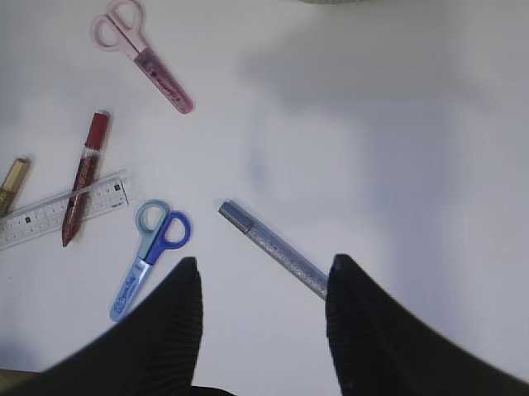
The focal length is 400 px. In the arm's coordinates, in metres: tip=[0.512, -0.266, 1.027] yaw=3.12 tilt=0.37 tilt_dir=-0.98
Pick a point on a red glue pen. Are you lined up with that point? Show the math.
Red glue pen: pixel (87, 169)
Where the gripper would land: (316, 179)
Offset right in the image ≈ -0.213 m
Offset up in the image ≈ 0.006 m
Image right, in the arm's axes = (cos(yaw), sin(yaw)) = (cos(3.12), sin(3.12)) = (-1.000, 0.022)
Image up, in the arm's axes = (-sin(yaw), cos(yaw)) = (-0.022, -1.000)
Move = offset right × image right + offset up × image up = -0.213 × (-1.000, 0.022) + 0.006 × (-0.022, -1.000) = (0.213, -0.011) m
New position = tip + move = (0.512, -0.266) + (0.213, -0.011) = (0.725, -0.277) m
Distance to move = √(0.213² + (-0.011)²) = 0.213 m
Lined up (within 0.02 m)? 0.213 ≥ 0.02, so no
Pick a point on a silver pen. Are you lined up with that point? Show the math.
Silver pen: pixel (293, 261)
Where the gripper would land: (316, 179)
Offset right in the image ≈ -0.018 m
Offset up in the image ≈ -0.069 m
Image right, in the arm's axes = (cos(yaw), sin(yaw)) = (cos(3.12), sin(3.12)) = (-1.000, 0.022)
Image up, in the arm's axes = (-sin(yaw), cos(yaw)) = (-0.022, -1.000)
Move = offset right × image right + offset up × image up = -0.018 × (-1.000, 0.022) + (-0.069) × (-0.022, -1.000) = (0.020, 0.069) m
New position = tip + move = (0.512, -0.266) + (0.020, 0.069) = (0.532, -0.197) m
Distance to move = √(0.020² + 0.069²) = 0.072 m
Lined up (within 0.02 m)? 0.072 ≥ 0.02, so no
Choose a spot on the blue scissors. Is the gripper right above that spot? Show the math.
Blue scissors: pixel (154, 242)
Where the gripper would land: (316, 179)
Offset right in the image ≈ -0.148 m
Offset up in the image ≈ -0.061 m
Image right, in the arm's axes = (cos(yaw), sin(yaw)) = (cos(3.12), sin(3.12)) = (-1.000, 0.022)
Image up, in the arm's axes = (-sin(yaw), cos(yaw)) = (-0.022, -1.000)
Move = offset right × image right + offset up × image up = -0.148 × (-1.000, 0.022) + (-0.061) × (-0.022, -1.000) = (0.149, 0.058) m
New position = tip + move = (0.512, -0.266) + (0.149, 0.058) = (0.661, -0.208) m
Distance to move = √(0.149² + 0.058²) = 0.160 m
Lined up (within 0.02 m)? 0.160 ≥ 0.02, so no
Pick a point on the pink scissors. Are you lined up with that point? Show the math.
Pink scissors: pixel (131, 43)
Where the gripper would land: (316, 179)
Offset right in the image ≈ -0.172 m
Offset up in the image ≈ 0.121 m
Image right, in the arm's axes = (cos(yaw), sin(yaw)) = (cos(3.12), sin(3.12)) = (-1.000, 0.022)
Image up, in the arm's axes = (-sin(yaw), cos(yaw)) = (-0.022, -1.000)
Move = offset right × image right + offset up × image up = -0.172 × (-1.000, 0.022) + 0.121 × (-0.022, -1.000) = (0.169, -0.125) m
New position = tip + move = (0.512, -0.266) + (0.169, -0.125) = (0.681, -0.391) m
Distance to move = √(0.169² + (-0.125)²) = 0.210 m
Lined up (within 0.02 m)? 0.210 ≥ 0.02, so no
